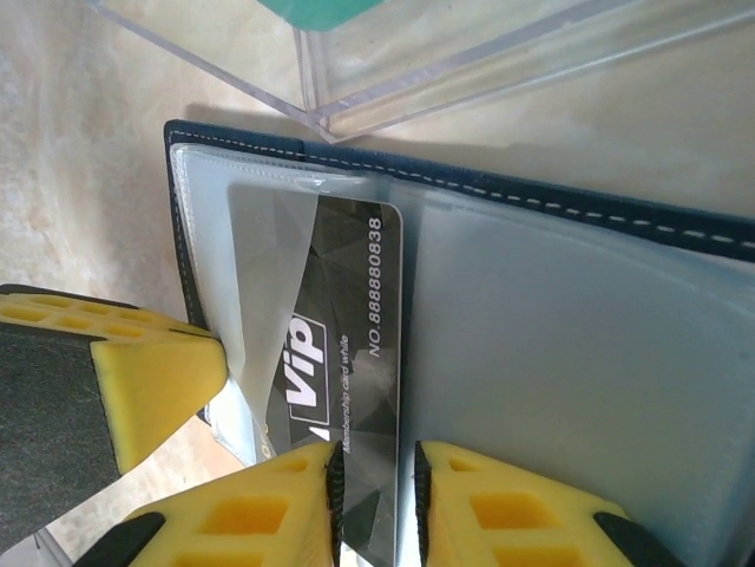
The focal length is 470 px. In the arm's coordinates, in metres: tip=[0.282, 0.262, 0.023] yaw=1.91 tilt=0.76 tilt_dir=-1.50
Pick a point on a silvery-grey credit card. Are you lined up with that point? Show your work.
Silvery-grey credit card: pixel (336, 375)
Where the gripper would land if lowered vertically: (394, 454)
Gap right in the picture ≈ -0.015 m
Gap up in the picture ≈ 0.014 m
Picture right, in the arm's axes = (cos(yaw), sin(yaw)) = (cos(1.91), sin(1.91)) = (-0.333, 0.943)
Picture up, in the arm's axes = (-sin(yaw), cos(yaw)) = (-0.943, -0.333)
Move = gap right × picture right + gap up × picture up = -0.015 × (-0.333, 0.943) + 0.014 × (-0.943, -0.333) = (-0.008, -0.019) m
Goal = tip + move = (0.282, 0.262) + (-0.008, -0.019) = (0.274, 0.243) m
Length of the move = √((-0.008)² + (-0.019)²) = 0.021 m
Lined up (within 0.02 m)? 0.021 ≥ 0.02, so no
